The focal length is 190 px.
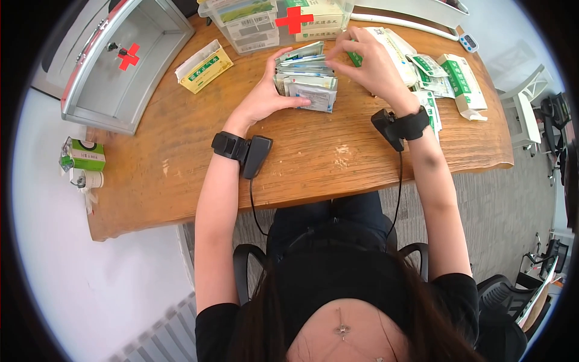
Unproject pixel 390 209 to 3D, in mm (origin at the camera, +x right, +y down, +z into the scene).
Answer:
(557, 142, 1004)

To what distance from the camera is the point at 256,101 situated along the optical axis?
24.3 cm

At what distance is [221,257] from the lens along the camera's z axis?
252 millimetres

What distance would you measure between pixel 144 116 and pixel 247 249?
0.47 meters

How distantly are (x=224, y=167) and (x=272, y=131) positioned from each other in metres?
0.11

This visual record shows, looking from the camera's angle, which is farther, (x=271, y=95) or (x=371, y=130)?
(x=371, y=130)

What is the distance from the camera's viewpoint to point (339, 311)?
0.16 meters

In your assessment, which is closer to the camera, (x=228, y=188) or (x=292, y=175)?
(x=228, y=188)

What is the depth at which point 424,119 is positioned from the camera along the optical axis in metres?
0.20

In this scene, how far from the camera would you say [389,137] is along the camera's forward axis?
9.16 inches

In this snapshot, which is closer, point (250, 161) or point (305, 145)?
point (250, 161)

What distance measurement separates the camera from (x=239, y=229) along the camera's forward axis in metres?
1.08

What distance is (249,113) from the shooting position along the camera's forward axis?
244mm

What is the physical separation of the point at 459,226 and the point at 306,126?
1.021 feet

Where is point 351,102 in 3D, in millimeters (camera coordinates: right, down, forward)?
(98, -149, 301)

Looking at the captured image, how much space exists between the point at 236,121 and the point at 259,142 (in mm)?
48

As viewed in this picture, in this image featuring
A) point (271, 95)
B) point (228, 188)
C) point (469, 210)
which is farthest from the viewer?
point (469, 210)

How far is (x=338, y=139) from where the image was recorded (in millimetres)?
305

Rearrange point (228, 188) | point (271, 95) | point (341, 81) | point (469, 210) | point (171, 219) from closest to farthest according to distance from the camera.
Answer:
point (271, 95) < point (228, 188) < point (341, 81) < point (171, 219) < point (469, 210)

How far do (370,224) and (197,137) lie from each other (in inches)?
19.43

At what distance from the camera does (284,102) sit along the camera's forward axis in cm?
25.4

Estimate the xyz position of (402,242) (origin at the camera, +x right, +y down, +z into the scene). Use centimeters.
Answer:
(66.2, 36.0, 99.5)

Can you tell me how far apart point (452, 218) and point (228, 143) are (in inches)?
14.22
